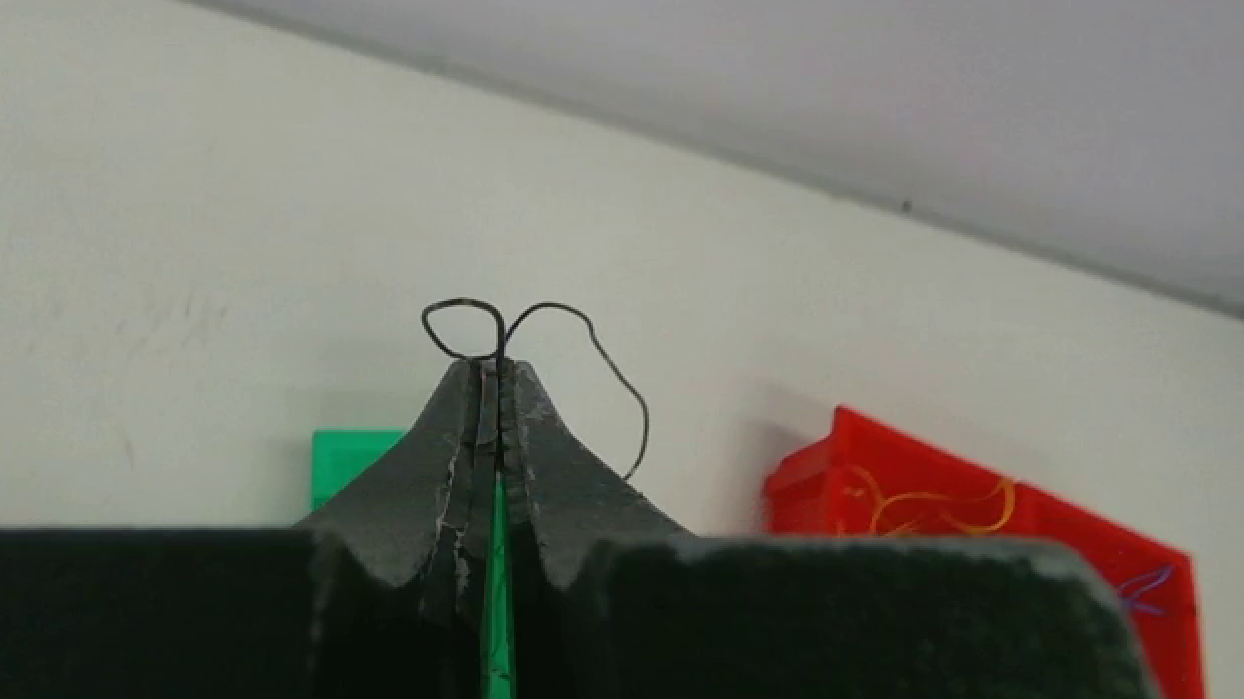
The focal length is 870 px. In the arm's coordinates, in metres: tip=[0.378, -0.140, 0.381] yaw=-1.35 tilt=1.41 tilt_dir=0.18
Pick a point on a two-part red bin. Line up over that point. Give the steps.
Two-part red bin: at (868, 484)
Spot straight below the gripper: (328, 647)
Offset right in the image: about 0.308 m
Offset up in the image: about 0.096 m
Image right, in the arm's axes = (cos(yaw), sin(yaw)) = (cos(-1.35), sin(-1.35)) = (0.219, -0.976)
Image up, in the arm's axes = (-sin(yaw), cos(yaw)) = (0.976, 0.219)
Move = offset right * image right + offset up * image up = 0.308 * (0.219, -0.976) + 0.096 * (0.976, 0.219) = (0.161, -0.280) m
New position = tip + move = (0.378, -0.140) + (0.161, -0.280) = (0.539, -0.420) m
Distance to move = sqrt(0.161^2 + (-0.280)^2) = 0.323 m
Lined up already (within 0.02 m)? 0.323 >= 0.02, so no
